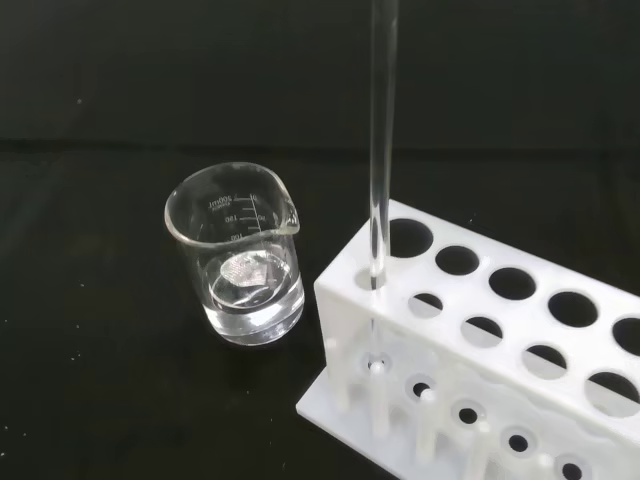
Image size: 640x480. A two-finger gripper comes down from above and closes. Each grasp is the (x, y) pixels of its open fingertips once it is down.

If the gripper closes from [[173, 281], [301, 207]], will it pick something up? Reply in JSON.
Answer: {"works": true}

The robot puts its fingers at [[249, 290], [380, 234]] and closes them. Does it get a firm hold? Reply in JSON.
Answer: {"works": false, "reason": "finger_hits_object"}

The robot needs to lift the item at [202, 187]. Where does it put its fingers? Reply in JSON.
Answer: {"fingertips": [[160, 261], [311, 218]]}

